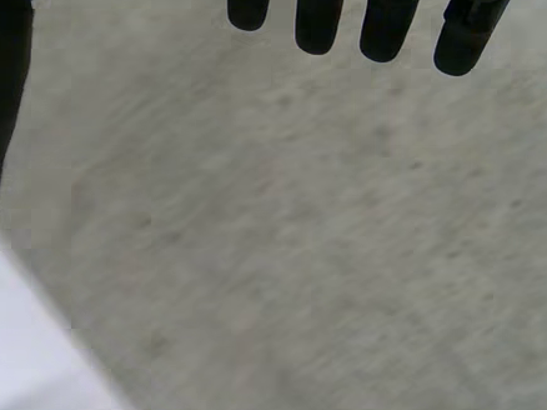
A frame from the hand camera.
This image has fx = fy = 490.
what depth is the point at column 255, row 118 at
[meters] Around 0.535 m.
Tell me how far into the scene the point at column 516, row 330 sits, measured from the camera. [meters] Looks like 0.490 m.
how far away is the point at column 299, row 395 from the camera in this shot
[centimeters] 50.9 cm.
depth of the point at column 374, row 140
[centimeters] Somewhere near 51.8 cm.
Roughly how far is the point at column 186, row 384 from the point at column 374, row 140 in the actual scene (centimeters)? roughly 32.7 cm
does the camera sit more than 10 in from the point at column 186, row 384 Yep.
